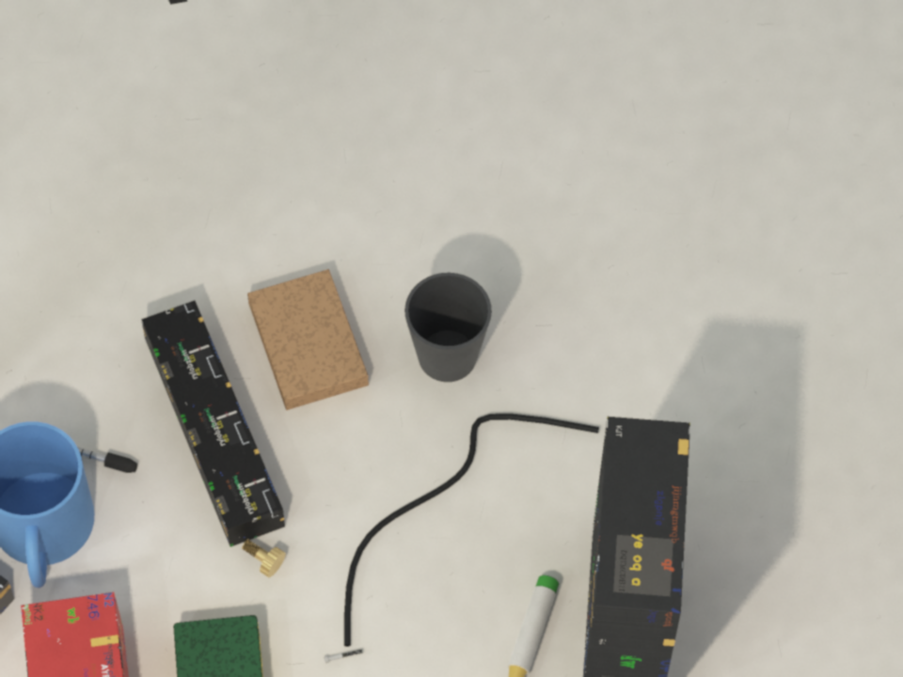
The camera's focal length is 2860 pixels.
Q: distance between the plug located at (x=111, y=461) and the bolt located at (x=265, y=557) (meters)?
0.16 meters

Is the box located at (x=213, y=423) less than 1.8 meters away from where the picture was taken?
no

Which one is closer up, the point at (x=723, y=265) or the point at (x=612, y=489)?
the point at (x=612, y=489)

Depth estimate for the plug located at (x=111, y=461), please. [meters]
2.31 meters

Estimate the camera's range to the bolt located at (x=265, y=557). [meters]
2.26 meters

